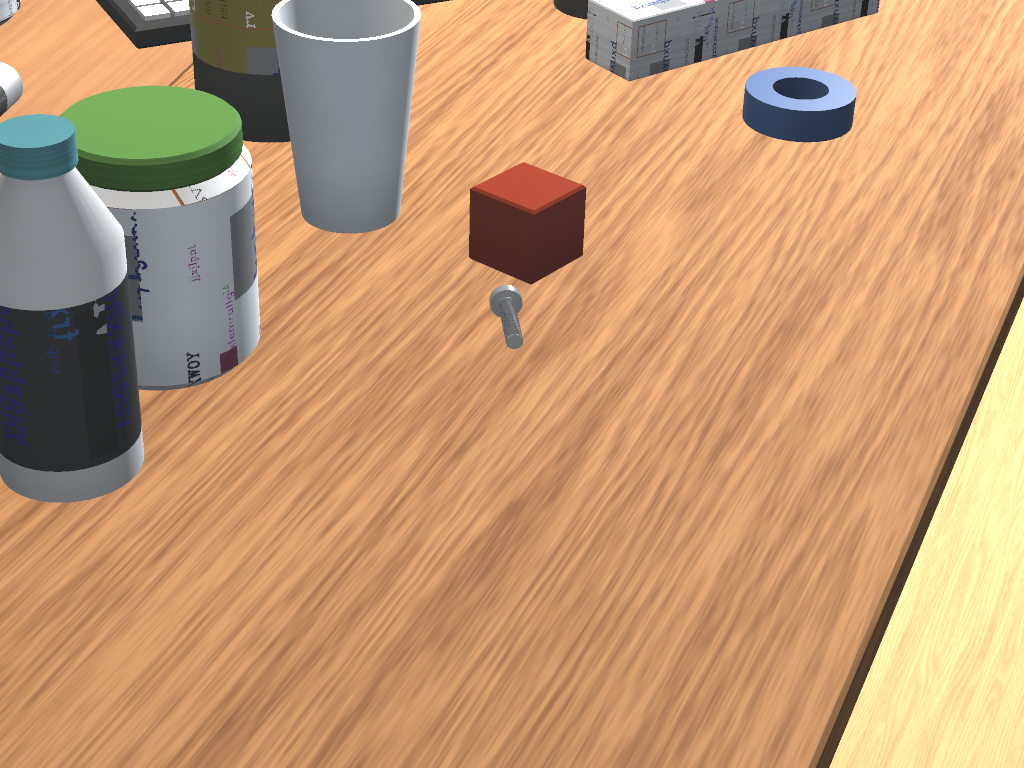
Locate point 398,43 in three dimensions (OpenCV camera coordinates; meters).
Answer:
(-0.054, -0.162, 0.907)

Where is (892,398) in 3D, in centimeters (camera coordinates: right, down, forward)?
(16.8, 0.6, 84.1)

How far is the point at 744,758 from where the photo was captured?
0.645 meters

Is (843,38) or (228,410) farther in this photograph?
(843,38)

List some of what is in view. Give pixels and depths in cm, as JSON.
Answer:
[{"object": "jar", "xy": [177, 225], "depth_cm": 78.5}, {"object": "bottle", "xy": [62, 324], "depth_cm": 71.7}]

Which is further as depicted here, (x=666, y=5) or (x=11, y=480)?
(x=666, y=5)

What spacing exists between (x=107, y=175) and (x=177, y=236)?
38 millimetres

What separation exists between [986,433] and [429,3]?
0.968 meters

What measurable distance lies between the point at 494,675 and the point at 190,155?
0.833 ft

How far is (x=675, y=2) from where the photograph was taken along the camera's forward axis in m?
1.139

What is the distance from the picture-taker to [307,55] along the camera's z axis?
2.961ft

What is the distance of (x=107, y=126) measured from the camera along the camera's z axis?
796mm

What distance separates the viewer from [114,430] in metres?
0.753

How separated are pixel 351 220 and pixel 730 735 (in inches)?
15.54

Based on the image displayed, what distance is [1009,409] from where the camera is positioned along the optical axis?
201.0cm

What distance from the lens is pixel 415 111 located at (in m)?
1.089

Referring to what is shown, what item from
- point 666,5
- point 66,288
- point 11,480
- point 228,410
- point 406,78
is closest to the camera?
point 66,288

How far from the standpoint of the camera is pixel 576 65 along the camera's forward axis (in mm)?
1152
